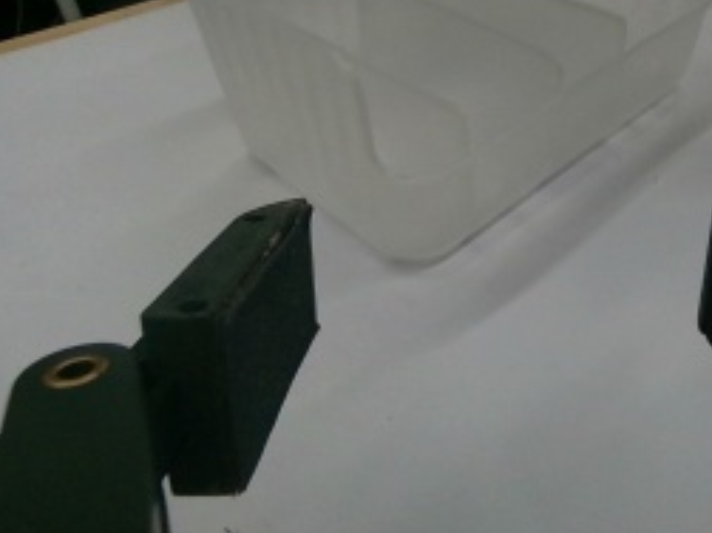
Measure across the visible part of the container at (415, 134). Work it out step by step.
True size ~ 23.3 cm
Edges: (238, 122), (710, 1)
Apparent size = sqrt((710 - 238)**2 + (122 - 1)**2) = 487 px
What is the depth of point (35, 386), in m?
0.063
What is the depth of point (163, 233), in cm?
25.3
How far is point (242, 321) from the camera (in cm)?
7.3
